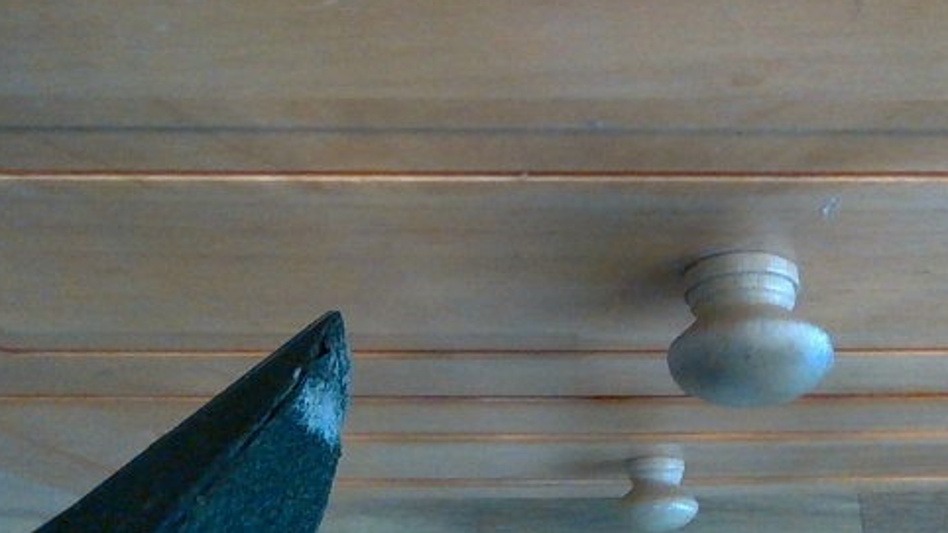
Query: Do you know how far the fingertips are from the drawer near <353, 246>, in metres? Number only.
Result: 0.046
